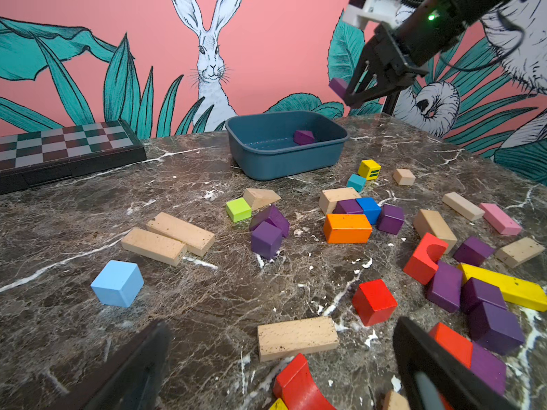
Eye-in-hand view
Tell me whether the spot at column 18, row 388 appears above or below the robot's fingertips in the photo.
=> Below
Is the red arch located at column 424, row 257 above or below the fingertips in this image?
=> Above
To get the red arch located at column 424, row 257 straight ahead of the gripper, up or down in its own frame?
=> Down
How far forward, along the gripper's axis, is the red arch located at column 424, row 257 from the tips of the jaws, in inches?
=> 6.3 in
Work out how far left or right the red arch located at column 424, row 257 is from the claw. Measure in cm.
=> Right 17.9 cm
